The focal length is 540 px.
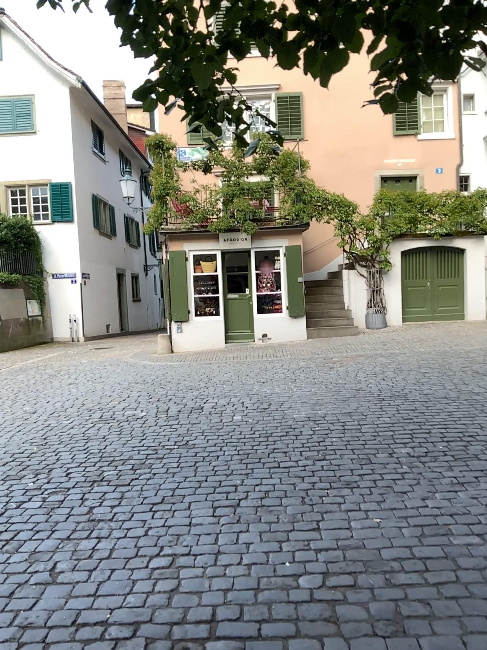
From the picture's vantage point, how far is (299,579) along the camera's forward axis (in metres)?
2.77

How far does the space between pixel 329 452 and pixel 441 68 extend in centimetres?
322

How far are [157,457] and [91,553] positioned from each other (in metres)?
1.75

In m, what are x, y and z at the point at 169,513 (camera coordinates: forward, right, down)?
(3.66, -0.51, 1.29)

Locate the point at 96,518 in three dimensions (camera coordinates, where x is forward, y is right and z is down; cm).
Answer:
(364, -100, 132)

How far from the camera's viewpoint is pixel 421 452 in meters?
4.49

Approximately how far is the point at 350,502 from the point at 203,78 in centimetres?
278

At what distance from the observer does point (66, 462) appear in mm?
4883

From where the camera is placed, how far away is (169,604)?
261 centimetres

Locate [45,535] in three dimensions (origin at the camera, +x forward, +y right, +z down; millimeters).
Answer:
(3422, -1263, 1349)

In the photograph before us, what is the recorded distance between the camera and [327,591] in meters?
2.65

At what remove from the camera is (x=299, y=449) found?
190 inches

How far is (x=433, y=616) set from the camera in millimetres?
2408

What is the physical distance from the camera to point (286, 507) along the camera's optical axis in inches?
143

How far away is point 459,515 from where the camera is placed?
3.35m
